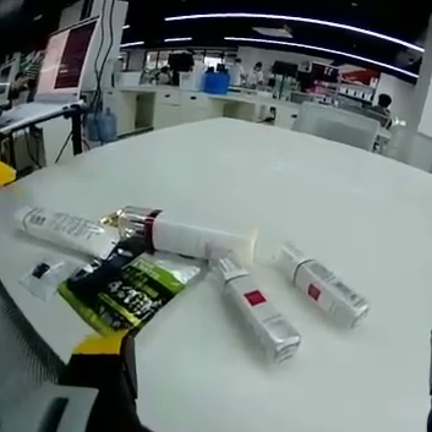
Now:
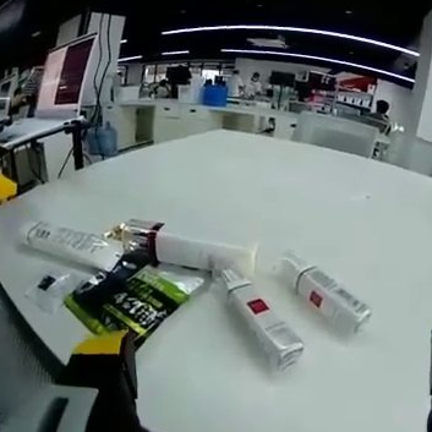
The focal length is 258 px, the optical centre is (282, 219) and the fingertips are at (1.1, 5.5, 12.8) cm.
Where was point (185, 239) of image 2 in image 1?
[182, 226]
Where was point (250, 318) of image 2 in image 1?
[247, 311]
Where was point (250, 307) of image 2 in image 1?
[247, 299]
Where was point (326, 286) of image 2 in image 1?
[324, 279]
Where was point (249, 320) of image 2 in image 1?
[245, 312]
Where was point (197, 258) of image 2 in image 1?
[194, 247]
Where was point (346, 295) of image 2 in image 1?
[344, 289]
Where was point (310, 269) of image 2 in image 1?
[308, 261]
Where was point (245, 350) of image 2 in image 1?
[241, 342]
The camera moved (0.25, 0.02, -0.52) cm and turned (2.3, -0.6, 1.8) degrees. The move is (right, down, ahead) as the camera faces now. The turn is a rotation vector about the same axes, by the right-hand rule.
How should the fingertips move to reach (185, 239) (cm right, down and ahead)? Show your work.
Same point in image 1: (182, 226)
Lens distortion: small
Without the rotation = (182, 226) rotated by (-2.3, 0.6, -1.8) degrees = (185, 239)
Shift in x = 185 − 185 = 0 px, too small to triangulate
Depth ≈ 27.0 cm
Right of the camera ≈ -10.8 cm
Down from the camera ≈ 2.1 cm
Offset = (right, down, depth) − fingertips = (-10.8, 2.1, 27.0) − (1.1, 5.5, 12.8) = (-11.9, -3.4, 14.2) cm
Between the fingers? no
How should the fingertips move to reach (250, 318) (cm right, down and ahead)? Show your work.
Same point in image 1: (247, 311)
Lens distortion: small
Without the rotation = (247, 311) rotated by (-2.3, 0.6, -1.8) degrees = (252, 324)
Shift in y = 324 − 318 = 6 px, too small to triangulate
Depth ≈ 20.2 cm
Right of the camera ≈ -2.7 cm
Down from the camera ≈ 8.2 cm
Offset = (right, down, depth) − fingertips = (-2.7, 8.2, 20.2) − (1.1, 5.5, 12.8) = (-3.8, 2.7, 7.4) cm
Between the fingers? no
